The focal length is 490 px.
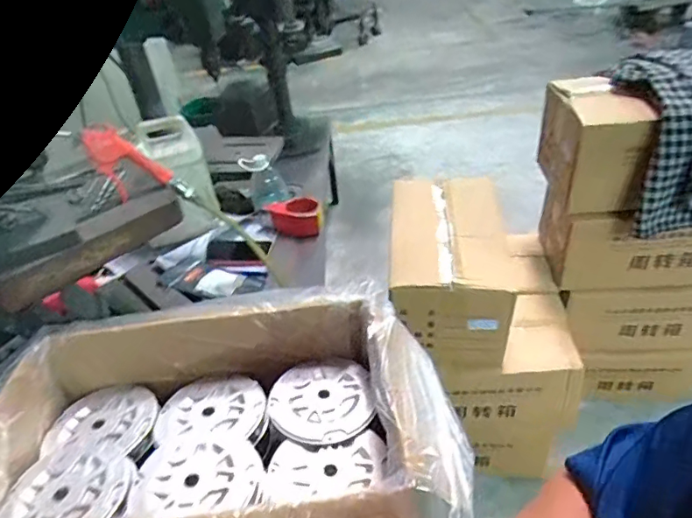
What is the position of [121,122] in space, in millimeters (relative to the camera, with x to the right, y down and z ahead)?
(-887, -538, 1954)

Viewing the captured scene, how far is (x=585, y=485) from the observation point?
311 mm

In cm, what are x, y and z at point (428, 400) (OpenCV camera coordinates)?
(9.7, 16.5, 57.7)

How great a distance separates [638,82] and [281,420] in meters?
0.916

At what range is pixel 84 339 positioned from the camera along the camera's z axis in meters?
0.628

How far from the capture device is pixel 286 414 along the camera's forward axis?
60.2cm

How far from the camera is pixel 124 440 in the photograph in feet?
1.926

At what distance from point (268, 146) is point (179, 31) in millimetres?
398

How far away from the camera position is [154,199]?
0.687 m

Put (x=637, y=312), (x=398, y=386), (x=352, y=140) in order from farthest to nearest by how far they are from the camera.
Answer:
(x=352, y=140), (x=637, y=312), (x=398, y=386)

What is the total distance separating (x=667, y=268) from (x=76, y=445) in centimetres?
120.0

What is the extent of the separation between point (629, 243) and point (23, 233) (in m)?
1.136

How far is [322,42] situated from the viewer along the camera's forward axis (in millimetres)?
1874

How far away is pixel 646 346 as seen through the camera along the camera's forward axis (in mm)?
1281

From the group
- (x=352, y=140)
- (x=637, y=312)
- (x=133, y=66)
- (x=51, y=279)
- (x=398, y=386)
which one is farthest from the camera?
(x=352, y=140)

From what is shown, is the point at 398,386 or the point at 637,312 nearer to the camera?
the point at 398,386

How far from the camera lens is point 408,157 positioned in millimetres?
2639

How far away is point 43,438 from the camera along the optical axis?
0.620m

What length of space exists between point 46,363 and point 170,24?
1019 mm

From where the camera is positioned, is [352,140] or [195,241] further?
[352,140]

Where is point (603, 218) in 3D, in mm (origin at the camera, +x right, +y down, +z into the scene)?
(556, -88, 1070)

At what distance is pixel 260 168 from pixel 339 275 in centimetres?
92.6
